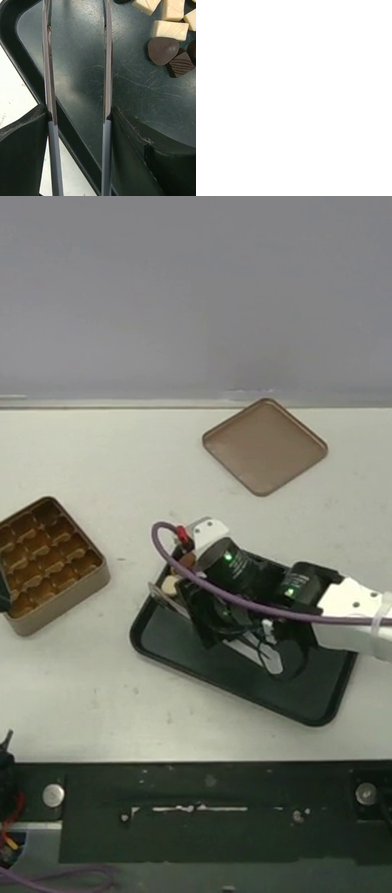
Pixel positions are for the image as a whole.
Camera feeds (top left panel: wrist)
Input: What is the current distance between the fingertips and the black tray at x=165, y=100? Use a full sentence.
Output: The black tray at x=165, y=100 sits 5.7 inches from the gripper's fingertips.
